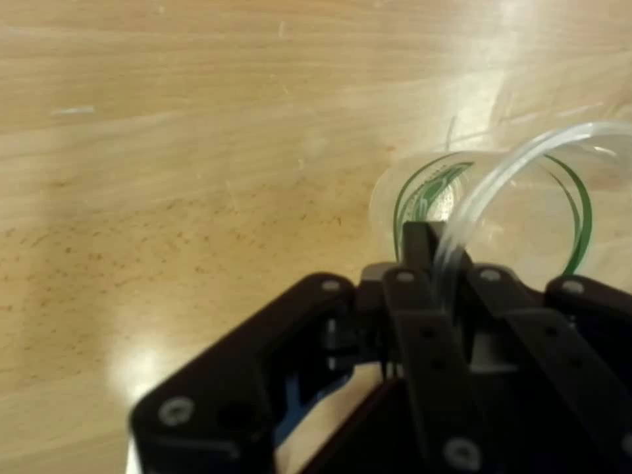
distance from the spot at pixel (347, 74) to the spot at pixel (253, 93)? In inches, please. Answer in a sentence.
The distance of the spot at pixel (347, 74) from the spot at pixel (253, 93) is about 2 inches.
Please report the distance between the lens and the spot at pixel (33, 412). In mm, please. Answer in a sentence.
The spot at pixel (33, 412) appears at a camera distance of 275 millimetres.
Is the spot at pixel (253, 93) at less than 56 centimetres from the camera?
Yes.
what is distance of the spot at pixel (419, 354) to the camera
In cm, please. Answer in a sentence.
Seen from the camera, the spot at pixel (419, 354) lies at a depth of 9 centimetres.
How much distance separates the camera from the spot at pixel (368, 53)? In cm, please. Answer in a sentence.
The camera is separated from the spot at pixel (368, 53) by 26 centimetres.
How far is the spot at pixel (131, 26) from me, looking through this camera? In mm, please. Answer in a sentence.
The estimated depth of the spot at pixel (131, 26) from the camera is 230 millimetres.
